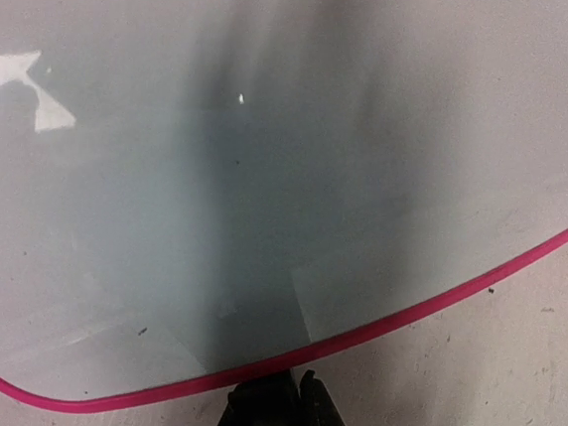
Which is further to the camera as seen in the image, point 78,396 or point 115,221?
point 115,221

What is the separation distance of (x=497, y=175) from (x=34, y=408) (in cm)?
21.7

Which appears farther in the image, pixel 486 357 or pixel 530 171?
pixel 530 171

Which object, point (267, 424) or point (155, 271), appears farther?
point (155, 271)

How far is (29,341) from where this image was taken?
4.10 inches

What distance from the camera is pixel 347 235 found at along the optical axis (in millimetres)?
123

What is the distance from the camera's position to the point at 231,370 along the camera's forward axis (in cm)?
10.2

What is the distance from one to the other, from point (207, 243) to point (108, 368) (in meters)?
0.06

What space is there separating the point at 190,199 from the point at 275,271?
43 millimetres

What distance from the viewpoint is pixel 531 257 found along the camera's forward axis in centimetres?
11.4

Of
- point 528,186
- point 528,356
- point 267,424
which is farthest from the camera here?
point 528,186

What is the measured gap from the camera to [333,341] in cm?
10.7

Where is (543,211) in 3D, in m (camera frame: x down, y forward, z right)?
(-0.002, 0.122, 0.115)

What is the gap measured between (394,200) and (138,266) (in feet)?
0.33

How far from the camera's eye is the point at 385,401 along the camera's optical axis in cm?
9.8

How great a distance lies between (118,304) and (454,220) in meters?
0.13

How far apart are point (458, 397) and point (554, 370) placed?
4.7cm

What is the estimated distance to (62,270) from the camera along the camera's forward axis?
0.12 metres

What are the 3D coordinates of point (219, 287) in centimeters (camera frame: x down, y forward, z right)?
(2.6, 11.5, -2.2)

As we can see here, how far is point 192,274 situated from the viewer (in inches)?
4.59

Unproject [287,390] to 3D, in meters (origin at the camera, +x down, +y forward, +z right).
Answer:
(0.047, 0.082, 0.001)

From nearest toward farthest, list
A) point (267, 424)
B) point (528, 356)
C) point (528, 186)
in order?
point (267, 424)
point (528, 356)
point (528, 186)

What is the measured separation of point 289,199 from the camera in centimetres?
12.9
